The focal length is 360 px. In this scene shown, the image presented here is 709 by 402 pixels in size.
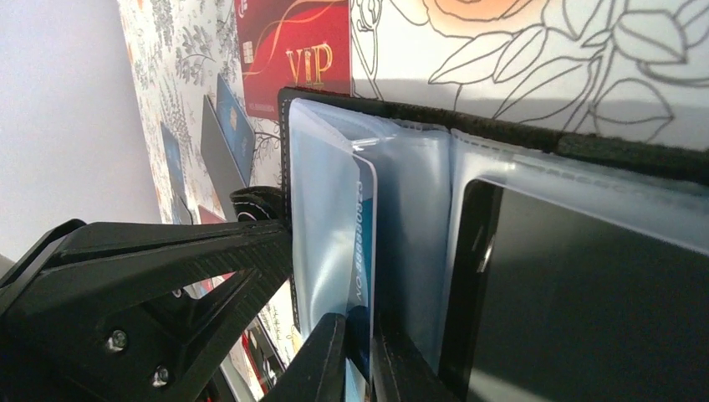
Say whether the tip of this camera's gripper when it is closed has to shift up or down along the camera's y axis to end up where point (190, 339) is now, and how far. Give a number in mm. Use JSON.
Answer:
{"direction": "down", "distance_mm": 18}

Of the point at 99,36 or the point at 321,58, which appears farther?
the point at 99,36

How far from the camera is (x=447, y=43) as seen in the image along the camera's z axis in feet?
0.230

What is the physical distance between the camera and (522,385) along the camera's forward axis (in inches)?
2.56

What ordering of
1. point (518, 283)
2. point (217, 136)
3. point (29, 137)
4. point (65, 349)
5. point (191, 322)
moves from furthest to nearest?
point (29, 137), point (217, 136), point (191, 322), point (65, 349), point (518, 283)

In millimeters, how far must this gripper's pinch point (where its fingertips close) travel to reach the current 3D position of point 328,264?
21

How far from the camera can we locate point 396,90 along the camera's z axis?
0.084 metres

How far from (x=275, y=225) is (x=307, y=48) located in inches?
2.39

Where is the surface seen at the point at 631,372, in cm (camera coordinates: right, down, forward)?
(3.8, 2.3, 5.0)

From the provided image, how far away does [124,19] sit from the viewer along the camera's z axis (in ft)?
1.549

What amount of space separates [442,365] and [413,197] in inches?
1.62

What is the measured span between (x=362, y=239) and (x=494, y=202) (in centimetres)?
2.9

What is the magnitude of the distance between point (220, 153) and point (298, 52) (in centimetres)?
12.0

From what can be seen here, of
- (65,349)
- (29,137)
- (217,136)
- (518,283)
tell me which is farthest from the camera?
(29,137)

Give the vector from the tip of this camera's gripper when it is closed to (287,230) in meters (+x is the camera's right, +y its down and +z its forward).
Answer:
(-0.026, -0.025, 0.032)

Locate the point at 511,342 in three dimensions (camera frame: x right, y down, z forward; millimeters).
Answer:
(29, 25, 66)

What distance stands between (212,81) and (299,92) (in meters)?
0.110

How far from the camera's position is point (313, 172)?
102mm

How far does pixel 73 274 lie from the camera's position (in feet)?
0.357

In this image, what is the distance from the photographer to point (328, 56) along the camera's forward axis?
103mm

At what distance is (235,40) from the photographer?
16.1cm

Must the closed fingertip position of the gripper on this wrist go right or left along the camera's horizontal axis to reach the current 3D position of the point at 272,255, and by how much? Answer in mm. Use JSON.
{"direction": "left", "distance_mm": 31}

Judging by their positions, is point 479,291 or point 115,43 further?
point 115,43

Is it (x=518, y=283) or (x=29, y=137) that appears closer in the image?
(x=518, y=283)

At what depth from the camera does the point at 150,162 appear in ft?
1.835

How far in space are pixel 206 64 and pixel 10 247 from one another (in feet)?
1.787

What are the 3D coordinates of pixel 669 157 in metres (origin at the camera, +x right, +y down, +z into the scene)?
(0.040, -0.006, 0.046)
